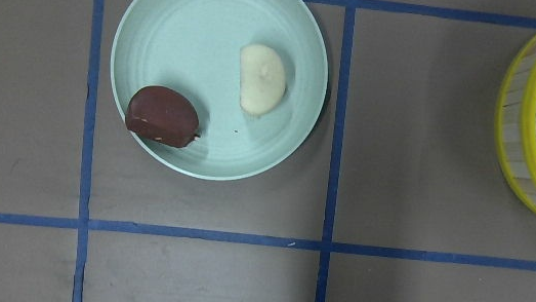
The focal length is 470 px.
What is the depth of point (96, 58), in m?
0.455
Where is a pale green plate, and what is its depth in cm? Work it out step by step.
Position in the image: (184, 30)
Edge pixels: (111, 70), (327, 70)
Span in the image = 327 - 111 = 216 px
True span ≈ 19.9 cm
Depth = focal length · true span / span in the image = 470 · 19.9 / 216 = 43.3 cm
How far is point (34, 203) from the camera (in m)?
0.464
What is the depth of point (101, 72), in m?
0.457
